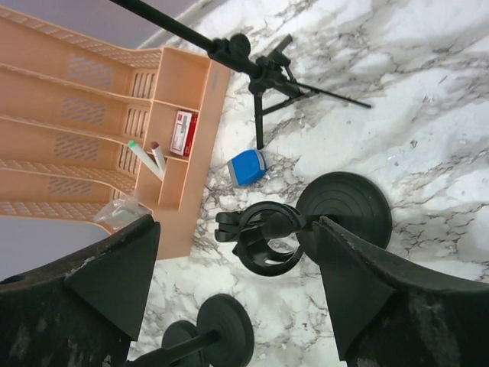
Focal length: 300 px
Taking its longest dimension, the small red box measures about 2.7 in.
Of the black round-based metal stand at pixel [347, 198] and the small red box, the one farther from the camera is the small red box.
